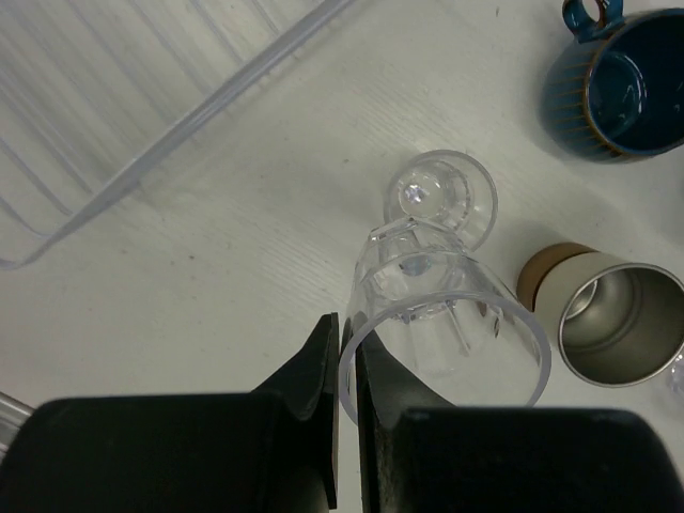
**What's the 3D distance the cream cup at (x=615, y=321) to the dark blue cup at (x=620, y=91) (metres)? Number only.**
0.159

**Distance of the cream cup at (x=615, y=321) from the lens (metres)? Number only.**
0.297

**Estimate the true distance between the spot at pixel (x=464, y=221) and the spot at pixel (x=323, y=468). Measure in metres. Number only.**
0.268

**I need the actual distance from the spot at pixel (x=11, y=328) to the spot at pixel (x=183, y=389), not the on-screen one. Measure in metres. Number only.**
0.142

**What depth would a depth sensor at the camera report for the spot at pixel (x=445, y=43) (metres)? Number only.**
0.276

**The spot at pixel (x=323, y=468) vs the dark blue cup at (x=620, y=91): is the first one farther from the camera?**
no

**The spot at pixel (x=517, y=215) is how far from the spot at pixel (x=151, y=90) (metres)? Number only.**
0.271

